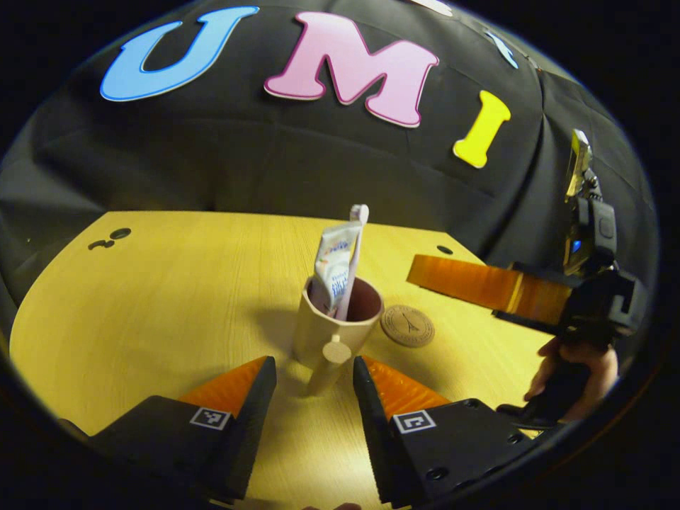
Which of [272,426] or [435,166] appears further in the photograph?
[435,166]

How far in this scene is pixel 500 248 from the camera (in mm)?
729

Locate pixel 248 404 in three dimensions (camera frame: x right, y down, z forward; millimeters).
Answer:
(-40, 78, 76)

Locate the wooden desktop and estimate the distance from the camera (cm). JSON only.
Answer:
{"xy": [150, 312], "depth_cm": 20.6}

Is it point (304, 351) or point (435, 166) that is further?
point (435, 166)

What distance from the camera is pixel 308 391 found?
7.29 inches

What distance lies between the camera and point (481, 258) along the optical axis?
796mm

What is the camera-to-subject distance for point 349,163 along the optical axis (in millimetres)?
471

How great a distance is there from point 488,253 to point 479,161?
1.374ft

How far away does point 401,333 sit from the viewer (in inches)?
11.50

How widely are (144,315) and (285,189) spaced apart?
1.308 ft

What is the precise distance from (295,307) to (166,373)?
0.194 m

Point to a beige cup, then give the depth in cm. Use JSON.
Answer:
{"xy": [327, 327], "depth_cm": 17.0}

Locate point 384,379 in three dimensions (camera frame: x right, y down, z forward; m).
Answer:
(0.027, 0.079, 0.110)

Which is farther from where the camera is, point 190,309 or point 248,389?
point 190,309

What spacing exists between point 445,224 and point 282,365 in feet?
2.186

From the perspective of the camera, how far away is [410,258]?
492 mm

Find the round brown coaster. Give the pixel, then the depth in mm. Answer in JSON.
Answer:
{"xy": [407, 326], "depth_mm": 307}

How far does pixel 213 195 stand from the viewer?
0.436 meters

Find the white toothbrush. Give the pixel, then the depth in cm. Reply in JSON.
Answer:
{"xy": [362, 215], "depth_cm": 18.9}

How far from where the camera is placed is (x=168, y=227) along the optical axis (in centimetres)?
37.1
